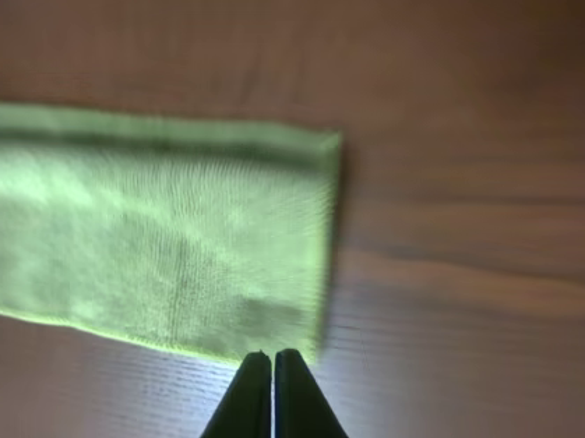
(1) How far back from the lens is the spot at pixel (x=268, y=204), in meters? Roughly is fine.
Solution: I'd say 0.21 m.
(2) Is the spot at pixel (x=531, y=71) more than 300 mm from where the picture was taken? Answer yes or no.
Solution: no
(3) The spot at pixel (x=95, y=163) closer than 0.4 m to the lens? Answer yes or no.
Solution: yes
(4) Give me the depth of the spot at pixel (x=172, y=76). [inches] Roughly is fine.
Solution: About 8 in from the camera.
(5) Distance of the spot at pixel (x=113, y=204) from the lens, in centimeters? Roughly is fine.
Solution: About 23 cm.
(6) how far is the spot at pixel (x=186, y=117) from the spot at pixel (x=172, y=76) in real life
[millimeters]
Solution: That's roughly 21 mm.
